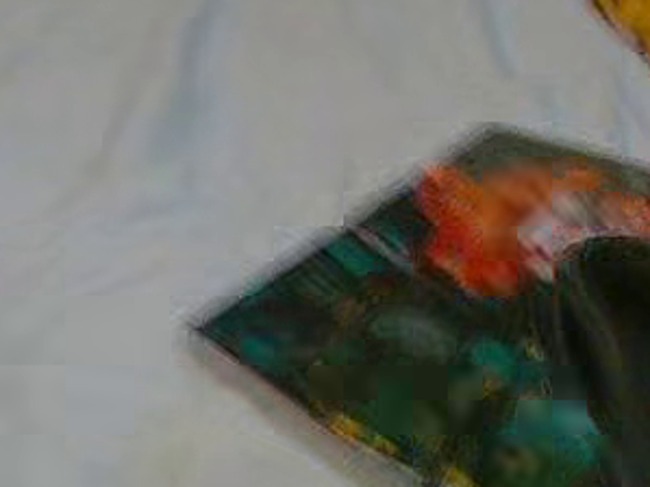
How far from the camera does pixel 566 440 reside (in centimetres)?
26.7

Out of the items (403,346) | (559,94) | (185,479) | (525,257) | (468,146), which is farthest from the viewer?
(559,94)

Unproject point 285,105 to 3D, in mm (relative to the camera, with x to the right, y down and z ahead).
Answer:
(-22, -73, 465)

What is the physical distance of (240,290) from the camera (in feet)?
1.055

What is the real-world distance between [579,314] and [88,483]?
0.189 m

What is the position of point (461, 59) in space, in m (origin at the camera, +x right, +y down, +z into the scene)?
(0.079, -0.108, 0.525)

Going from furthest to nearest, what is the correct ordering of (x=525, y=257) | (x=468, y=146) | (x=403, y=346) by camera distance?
(x=468, y=146) → (x=525, y=257) → (x=403, y=346)

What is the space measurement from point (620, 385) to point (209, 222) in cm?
28.1

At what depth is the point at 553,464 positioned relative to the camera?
260mm

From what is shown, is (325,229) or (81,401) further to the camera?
(325,229)

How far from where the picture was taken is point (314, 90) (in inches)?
18.97

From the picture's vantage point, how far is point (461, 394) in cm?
27.9

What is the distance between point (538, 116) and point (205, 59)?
19.0cm

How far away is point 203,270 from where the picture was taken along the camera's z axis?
33.6cm

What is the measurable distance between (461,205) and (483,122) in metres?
0.102

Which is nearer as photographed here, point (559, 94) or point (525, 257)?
point (525, 257)

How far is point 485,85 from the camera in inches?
19.42

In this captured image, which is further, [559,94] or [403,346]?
[559,94]

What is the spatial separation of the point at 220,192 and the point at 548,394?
0.170m

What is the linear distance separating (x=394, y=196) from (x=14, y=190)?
16.8 centimetres

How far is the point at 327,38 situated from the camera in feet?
1.790

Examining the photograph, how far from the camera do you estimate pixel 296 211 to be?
0.373 metres

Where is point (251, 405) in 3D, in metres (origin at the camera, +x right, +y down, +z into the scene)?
(-0.024, 0.050, 0.278)
